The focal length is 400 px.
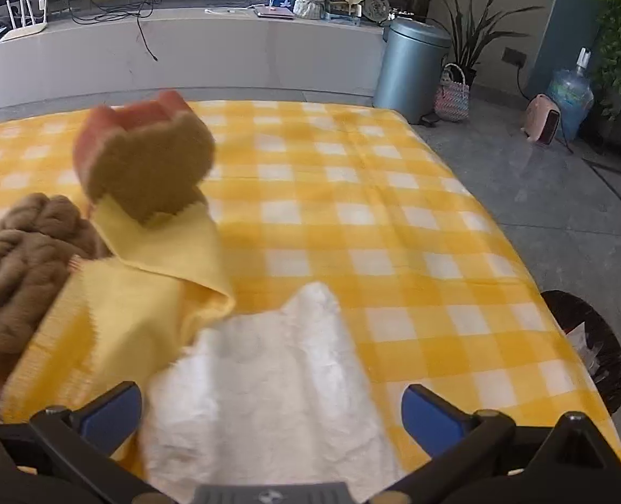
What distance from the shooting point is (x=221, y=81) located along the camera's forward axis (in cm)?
139.9

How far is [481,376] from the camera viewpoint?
223 millimetres

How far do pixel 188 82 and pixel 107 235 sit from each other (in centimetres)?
139.7

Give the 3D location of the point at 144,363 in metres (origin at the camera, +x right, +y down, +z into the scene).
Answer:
(-0.070, 0.046, 0.155)

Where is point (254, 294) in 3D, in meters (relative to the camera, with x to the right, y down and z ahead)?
(-0.034, 0.025, 0.242)

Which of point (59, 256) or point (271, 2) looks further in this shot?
point (271, 2)

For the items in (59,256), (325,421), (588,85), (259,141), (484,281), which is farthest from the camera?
(588,85)

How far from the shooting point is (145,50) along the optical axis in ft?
4.08

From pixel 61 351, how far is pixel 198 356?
0.06 meters

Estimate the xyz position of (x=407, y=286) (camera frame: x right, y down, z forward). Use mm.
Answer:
(66, 23, 266)

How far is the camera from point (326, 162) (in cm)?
36.1

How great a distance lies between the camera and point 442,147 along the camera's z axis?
1.34 meters

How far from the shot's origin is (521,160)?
142.8 cm

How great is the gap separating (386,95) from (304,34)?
37.7 cm

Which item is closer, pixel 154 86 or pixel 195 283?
pixel 195 283

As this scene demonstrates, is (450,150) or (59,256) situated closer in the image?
(59,256)

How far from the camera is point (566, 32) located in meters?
1.63

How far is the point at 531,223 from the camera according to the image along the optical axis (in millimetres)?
1102

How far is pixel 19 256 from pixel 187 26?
1.35 meters

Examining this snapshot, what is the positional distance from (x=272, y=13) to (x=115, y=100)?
661 mm

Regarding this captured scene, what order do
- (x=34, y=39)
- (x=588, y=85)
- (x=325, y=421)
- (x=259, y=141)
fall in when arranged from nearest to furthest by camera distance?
(x=325, y=421), (x=259, y=141), (x=34, y=39), (x=588, y=85)

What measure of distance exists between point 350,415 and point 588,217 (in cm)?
150.1

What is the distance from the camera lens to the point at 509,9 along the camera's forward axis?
155.3cm
